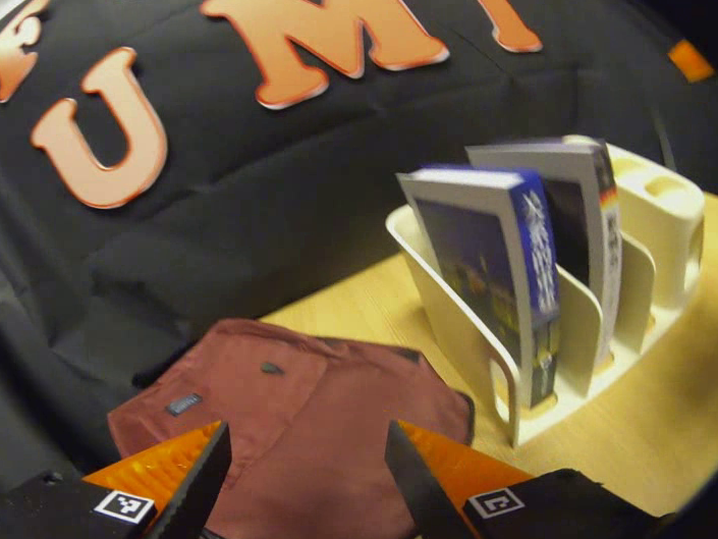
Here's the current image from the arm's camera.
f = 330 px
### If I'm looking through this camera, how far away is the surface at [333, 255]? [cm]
Looks like 65.7 centimetres.

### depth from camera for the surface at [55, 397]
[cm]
The surface at [55, 397] sits about 39.7 centimetres away.

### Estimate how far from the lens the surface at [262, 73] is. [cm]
The surface at [262, 73] sits about 42.3 centimetres away.

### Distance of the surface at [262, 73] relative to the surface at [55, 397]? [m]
Roughly 0.816 metres.

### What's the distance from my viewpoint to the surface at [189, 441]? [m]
Somewhere near 0.106 metres.

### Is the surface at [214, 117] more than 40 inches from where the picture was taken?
nope

